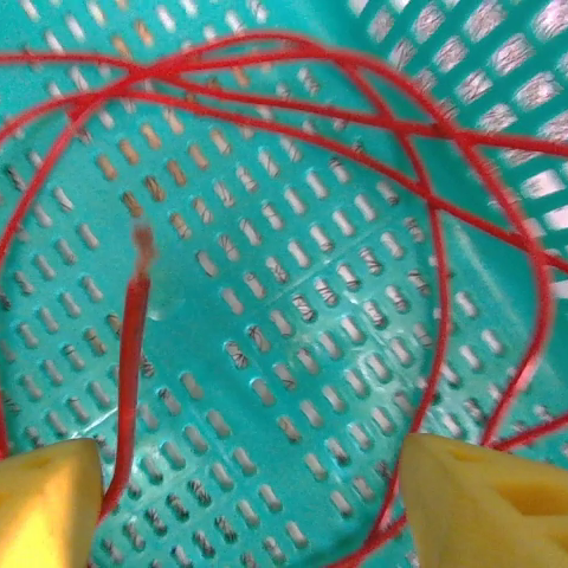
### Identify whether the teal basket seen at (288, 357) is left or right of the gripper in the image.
right

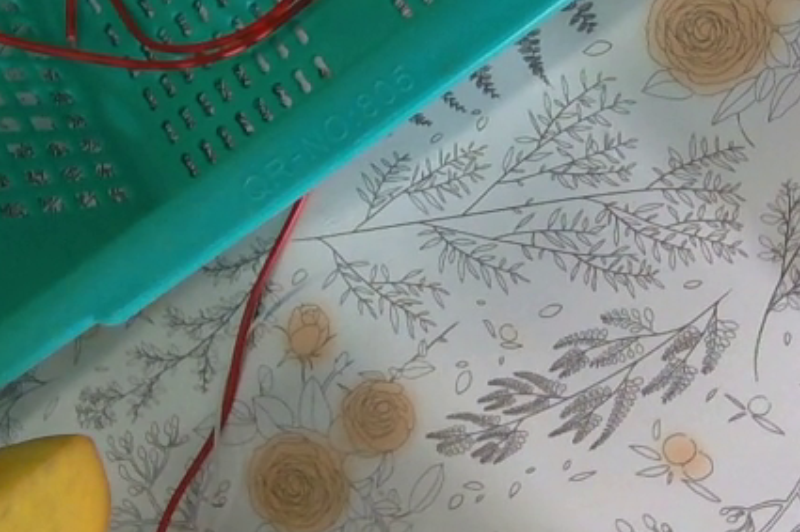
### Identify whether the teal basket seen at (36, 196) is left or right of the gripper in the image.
left

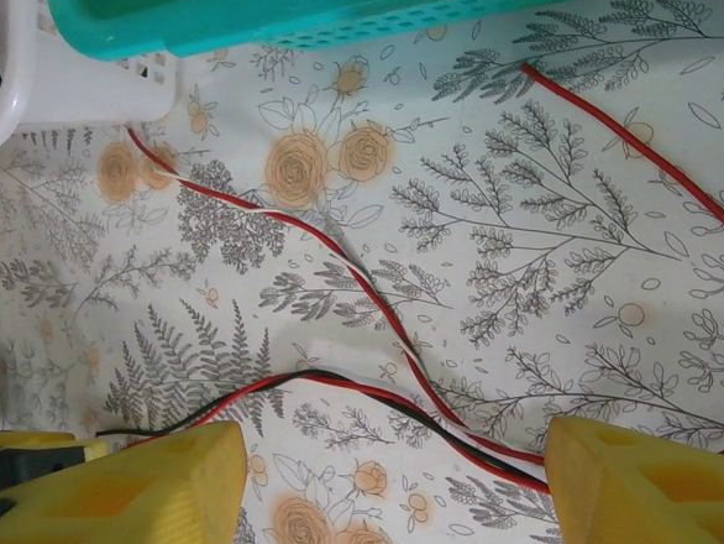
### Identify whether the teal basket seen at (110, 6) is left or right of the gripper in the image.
left

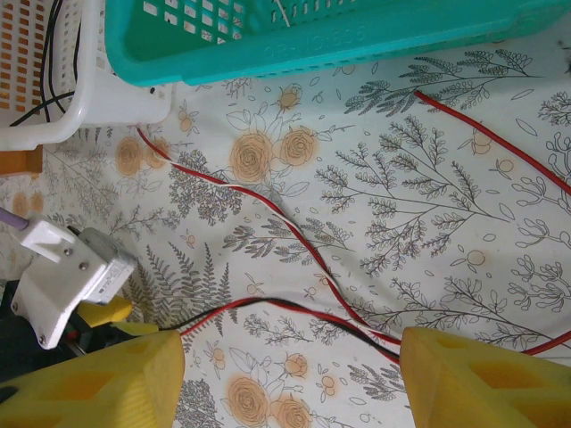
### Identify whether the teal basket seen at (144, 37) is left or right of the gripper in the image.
left

